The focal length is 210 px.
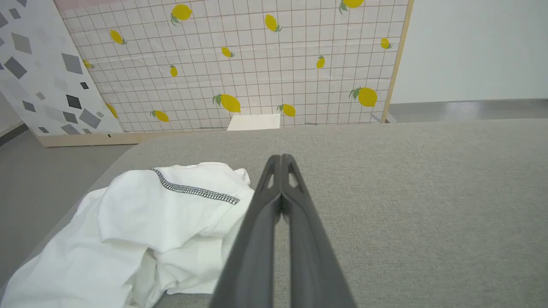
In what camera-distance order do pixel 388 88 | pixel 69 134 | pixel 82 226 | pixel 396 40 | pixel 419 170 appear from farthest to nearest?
pixel 69 134 > pixel 388 88 > pixel 396 40 > pixel 419 170 > pixel 82 226

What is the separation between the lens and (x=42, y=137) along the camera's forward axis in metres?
1.109

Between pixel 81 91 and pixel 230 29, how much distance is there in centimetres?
75.5

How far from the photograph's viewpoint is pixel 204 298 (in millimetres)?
192

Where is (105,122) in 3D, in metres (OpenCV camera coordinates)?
(-0.827, -0.120, 1.025)

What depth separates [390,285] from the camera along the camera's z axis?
18.5 centimetres

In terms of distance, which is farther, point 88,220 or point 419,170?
point 419,170

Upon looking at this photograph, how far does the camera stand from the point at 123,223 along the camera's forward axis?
0.175 m

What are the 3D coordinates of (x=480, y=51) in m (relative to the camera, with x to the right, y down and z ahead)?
(0.978, -0.442, 0.934)

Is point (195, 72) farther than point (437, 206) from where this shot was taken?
Yes

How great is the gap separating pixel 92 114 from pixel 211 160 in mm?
1012

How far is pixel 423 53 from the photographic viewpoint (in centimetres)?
95.5

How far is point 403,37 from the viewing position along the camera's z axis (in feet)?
2.452

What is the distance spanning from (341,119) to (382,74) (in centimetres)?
24.1

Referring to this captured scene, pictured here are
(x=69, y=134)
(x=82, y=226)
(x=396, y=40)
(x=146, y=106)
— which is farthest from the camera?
(x=69, y=134)

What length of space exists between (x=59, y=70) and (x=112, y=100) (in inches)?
9.16

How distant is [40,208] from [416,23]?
1.760 m

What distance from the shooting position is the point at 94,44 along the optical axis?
0.803m

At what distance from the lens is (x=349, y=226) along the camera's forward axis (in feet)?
0.773

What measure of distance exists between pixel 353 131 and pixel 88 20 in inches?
40.07

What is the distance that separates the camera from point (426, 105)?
110.7 cm

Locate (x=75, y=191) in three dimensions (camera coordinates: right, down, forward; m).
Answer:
(-0.853, 0.196, 0.877)
